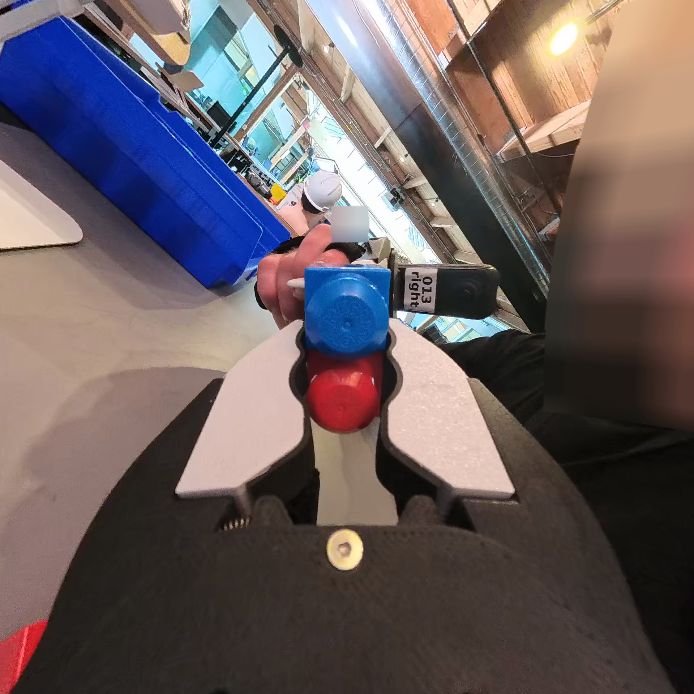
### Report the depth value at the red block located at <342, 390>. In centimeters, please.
~10.3 cm

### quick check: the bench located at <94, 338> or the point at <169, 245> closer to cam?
The bench located at <94, 338>

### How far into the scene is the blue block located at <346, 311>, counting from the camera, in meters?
~0.097 m

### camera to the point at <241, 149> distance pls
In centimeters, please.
~455.4 cm

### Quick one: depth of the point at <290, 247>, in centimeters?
~25.4 cm

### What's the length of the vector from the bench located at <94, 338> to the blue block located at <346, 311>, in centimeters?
~18.6 cm

